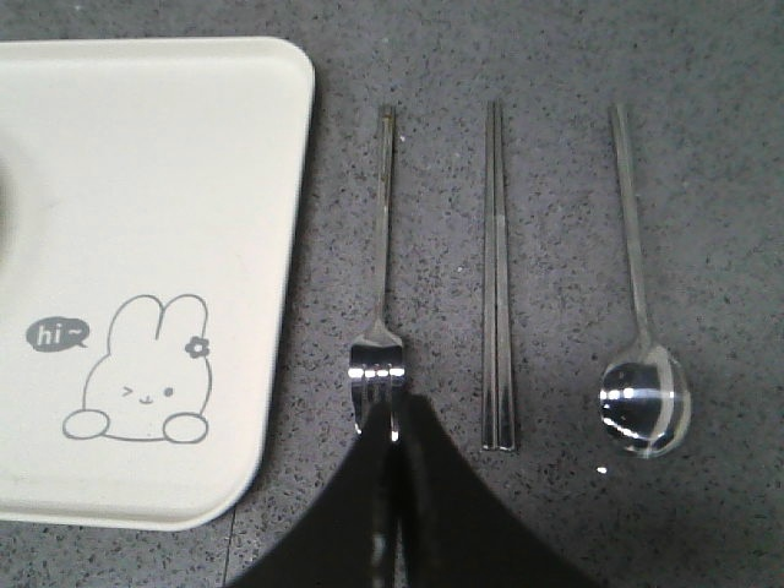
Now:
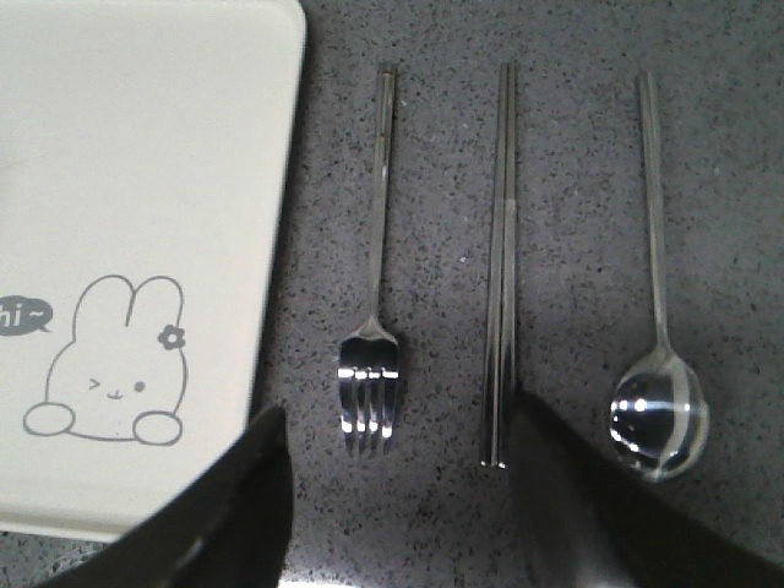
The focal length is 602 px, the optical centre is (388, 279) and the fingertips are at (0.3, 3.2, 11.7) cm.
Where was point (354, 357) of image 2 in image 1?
[363, 358]
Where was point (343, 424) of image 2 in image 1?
[355, 418]
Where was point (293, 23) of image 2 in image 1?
[303, 76]
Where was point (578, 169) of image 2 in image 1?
[560, 188]
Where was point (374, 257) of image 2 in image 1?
[379, 271]
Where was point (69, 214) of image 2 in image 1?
[103, 244]
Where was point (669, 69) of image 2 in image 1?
[638, 100]
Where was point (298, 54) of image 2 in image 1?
[307, 102]
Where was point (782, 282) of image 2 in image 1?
[751, 277]
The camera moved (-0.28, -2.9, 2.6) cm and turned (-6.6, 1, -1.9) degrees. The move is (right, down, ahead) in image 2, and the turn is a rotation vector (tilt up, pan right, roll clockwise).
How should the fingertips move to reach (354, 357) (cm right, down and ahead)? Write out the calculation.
In image 1: (363, 358)
Lens distortion: small
Corrected for the turn = (363, 358) rotated by (6.6, -1, 1.9) degrees = (351, 287)
Disparity in y = 287 - 357 = -70 px
Pixels from centre = 287 - 279 = 8 px
Depth = (focal length * move down - pixels from centre * move ahead) / disparity = (602 * (-2.9) - 8 * 2.6) / (-70) = (-1745.8 - 20.8) / (-70) = -1766.6 / (-70) = 25.2 cm
Right of the camera = (x - centre x) * depth / focal length = (354 - 388) * 25.2 / 602 = -1.4 cm
Down from the camera = (y - centre y) * depth / focal length = (357 - 279) * 25.2 / 602 = 3.3 cm
From the fingertips = (right, down, depth) - fingertips = (-1.4, 3.3, 25.2) - (0.3, 3.2, 11.7) = (-1.7, 0.1, 13.5) cm
Would closing now pinch that exact spot? no
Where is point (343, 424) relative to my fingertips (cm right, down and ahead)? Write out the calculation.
In image 1: (355, 418)
Lens distortion: small
Corrected for the turn = (355, 418) rotated by (6.6, -1, 1.9) degrees = (342, 345)
Disparity in y = 345 - 424 = -79 px
Pixels from centre = 345 - 279 = 66 px
Depth = (focal length * move down - pixels from centre * move ahead) / disparity = (602 * (-2.9) - 66 * 2.6) / (-79) = (-1745.8 - 171.6) / (-79) = -1917.4 / (-79) = 24.3 cm
Right of the camera = (x - centre x) * depth / focal length = (343 - 388) * 24.3 / 602 = -1.8 cm
Down from the camera = (y - centre y) * depth / focal length = (424 - 279) * 24.3 / 602 = 5.9 cm
From the fingertips = (right, down, depth) - fingertips = (-1.8, 5.9, 24.3) - (0.3, 3.2, 11.7) = (-2.1, 2.7, 12.6) cm
Would closing now pinch that exact spot? no
